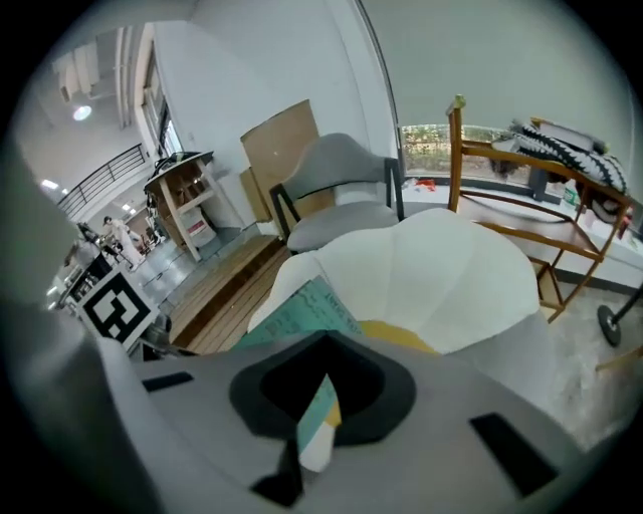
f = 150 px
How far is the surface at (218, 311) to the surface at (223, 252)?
approx. 53.8 cm
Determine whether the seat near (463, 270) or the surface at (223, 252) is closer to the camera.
the seat near (463, 270)
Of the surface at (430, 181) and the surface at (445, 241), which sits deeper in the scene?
the surface at (430, 181)
